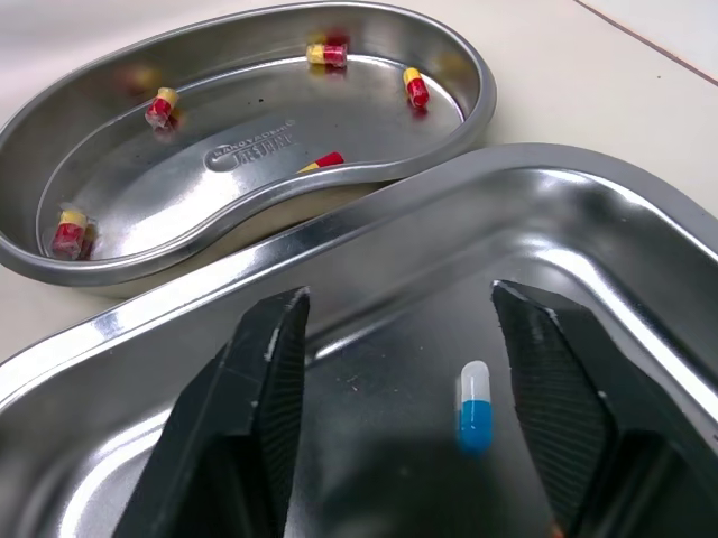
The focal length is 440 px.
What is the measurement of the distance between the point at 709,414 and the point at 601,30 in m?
0.200

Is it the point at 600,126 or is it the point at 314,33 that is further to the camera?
the point at 314,33

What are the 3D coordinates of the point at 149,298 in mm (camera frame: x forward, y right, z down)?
(112, -54, 7)

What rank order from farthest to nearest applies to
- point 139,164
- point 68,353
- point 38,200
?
point 139,164, point 38,200, point 68,353

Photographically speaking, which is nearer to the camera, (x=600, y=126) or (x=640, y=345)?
(x=640, y=345)

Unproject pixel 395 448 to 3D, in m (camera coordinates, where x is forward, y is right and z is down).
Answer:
(0.114, 0.009, 0.047)

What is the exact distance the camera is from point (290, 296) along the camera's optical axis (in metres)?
0.107

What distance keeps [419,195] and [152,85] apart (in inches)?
5.58

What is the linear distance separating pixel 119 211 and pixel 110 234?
1.3 centimetres

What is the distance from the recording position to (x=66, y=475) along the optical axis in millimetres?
106

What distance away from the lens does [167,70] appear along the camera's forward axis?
19.4 cm

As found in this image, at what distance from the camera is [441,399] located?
4.73 inches

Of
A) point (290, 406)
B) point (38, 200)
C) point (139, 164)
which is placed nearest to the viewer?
point (290, 406)

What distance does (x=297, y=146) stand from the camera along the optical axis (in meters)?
0.190

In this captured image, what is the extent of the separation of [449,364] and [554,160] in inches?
2.73

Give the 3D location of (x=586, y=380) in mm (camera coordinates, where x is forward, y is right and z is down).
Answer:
(62, 33, 16)

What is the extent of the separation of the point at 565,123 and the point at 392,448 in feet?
0.487

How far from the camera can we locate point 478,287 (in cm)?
13.9

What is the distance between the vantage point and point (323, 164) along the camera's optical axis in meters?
0.166

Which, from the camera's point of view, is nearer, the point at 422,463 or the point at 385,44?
the point at 422,463

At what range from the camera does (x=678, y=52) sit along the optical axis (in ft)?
0.689

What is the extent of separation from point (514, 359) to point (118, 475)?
0.103m

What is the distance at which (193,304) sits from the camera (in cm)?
11.2
